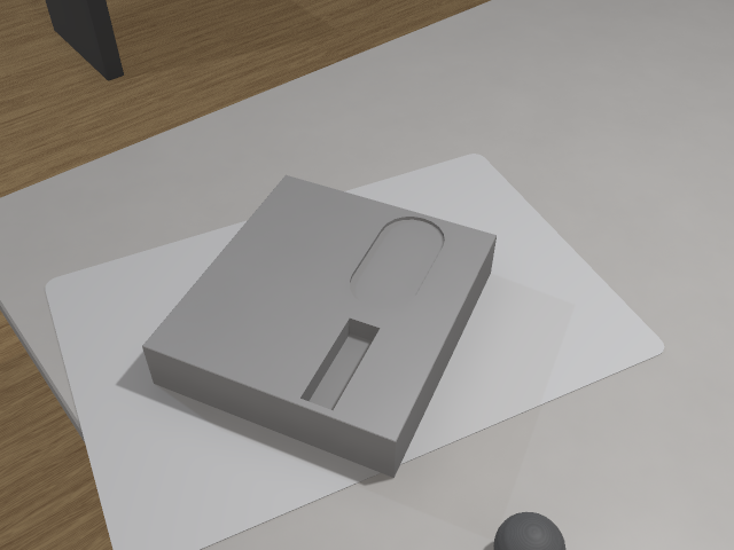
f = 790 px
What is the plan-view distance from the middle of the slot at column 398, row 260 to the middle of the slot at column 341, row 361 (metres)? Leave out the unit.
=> 0.110
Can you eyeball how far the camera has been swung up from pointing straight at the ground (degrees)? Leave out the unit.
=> 45
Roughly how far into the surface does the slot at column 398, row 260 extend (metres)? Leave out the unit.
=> 0.003
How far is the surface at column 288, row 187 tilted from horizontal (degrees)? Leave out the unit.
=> 0
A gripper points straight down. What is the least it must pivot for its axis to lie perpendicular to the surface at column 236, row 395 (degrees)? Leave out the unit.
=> 90
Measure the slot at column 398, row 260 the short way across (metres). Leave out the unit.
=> 0.053
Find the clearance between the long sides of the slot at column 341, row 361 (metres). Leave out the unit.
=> 0.024
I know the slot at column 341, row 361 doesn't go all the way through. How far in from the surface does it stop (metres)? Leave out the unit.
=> 0.017
